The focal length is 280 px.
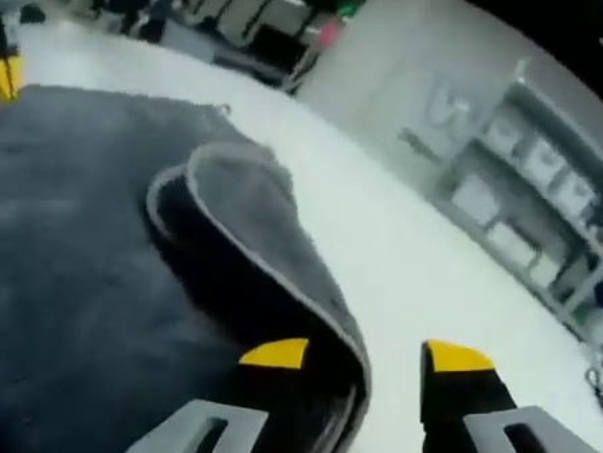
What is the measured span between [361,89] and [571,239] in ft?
8.223

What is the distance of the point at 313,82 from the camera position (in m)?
2.627

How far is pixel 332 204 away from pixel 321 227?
0.267 feet

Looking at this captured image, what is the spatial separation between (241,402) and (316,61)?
303.2 centimetres

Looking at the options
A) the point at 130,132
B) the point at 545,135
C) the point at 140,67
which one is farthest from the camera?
the point at 545,135

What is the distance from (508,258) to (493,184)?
686 mm

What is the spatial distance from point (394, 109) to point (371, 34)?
832mm

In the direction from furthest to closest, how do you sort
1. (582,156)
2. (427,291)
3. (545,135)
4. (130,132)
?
(545,135), (582,156), (427,291), (130,132)

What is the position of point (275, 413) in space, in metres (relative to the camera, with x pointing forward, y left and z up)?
(0.067, 0.010, -0.051)

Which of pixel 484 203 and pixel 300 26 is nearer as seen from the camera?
pixel 484 203

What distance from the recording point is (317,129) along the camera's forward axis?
2.610 feet

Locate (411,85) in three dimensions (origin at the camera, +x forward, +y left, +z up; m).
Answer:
(2.210, -0.954, 1.282)

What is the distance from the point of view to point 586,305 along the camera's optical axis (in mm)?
1469

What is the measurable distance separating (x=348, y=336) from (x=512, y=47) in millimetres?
2915

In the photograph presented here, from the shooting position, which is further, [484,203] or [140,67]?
[484,203]

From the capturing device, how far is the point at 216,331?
0.145 metres

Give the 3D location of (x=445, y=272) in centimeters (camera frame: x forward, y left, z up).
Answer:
(41.7, -23.0, -7.8)

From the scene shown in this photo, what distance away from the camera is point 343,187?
0.484 m

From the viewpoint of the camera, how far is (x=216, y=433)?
2.36 inches

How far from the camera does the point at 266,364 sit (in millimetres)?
90

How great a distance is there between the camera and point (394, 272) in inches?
12.67

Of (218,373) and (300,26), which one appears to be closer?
(218,373)

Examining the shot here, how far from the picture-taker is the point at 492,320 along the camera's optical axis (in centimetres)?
35.7
